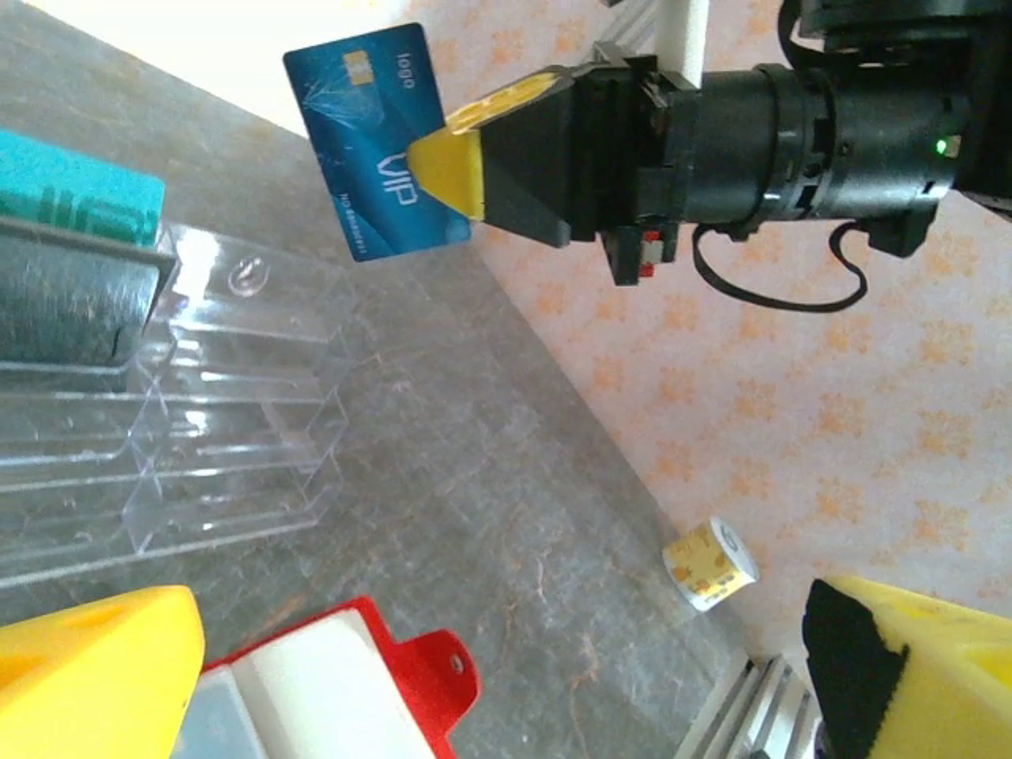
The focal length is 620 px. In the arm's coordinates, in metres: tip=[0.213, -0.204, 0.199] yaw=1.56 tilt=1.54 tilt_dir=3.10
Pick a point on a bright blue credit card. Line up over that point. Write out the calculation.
Bright blue credit card: pixel (377, 143)
Where the gripper would land: below the image
Offset right in the image ~ -0.066 m
Offset up in the image ~ 0.190 m
Image right, in the arm's axes = (cos(yaw), sin(yaw)) = (cos(1.56), sin(1.56)) = (0.011, 1.000)
Image up, in the arm's axes = (-sin(yaw), cos(yaw)) = (-1.000, 0.011)
Move = offset right * image right + offset up * image up = -0.066 * (0.011, 1.000) + 0.190 * (-1.000, 0.011) = (-0.191, -0.064) m
Goal = tip + move = (0.213, -0.204) + (-0.191, -0.064) = (0.022, -0.268) m
Length of the move = sqrt((-0.191)**2 + (-0.064)**2) = 0.201 m
Lined up already (within 0.02 m)? 0.201 >= 0.02, so no
